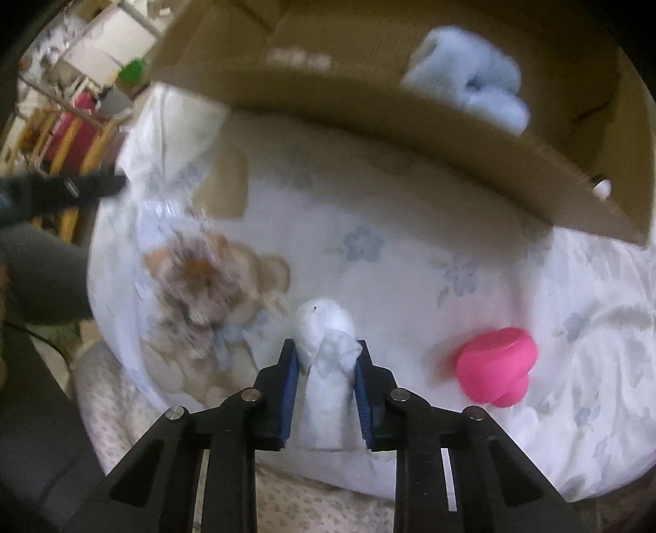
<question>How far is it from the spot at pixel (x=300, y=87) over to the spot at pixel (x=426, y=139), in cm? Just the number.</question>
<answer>6.5</answer>
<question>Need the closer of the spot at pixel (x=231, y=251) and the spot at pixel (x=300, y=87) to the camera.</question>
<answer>spot at pixel (x=300, y=87)</answer>
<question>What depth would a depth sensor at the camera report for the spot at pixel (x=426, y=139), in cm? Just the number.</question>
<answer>10.3</answer>
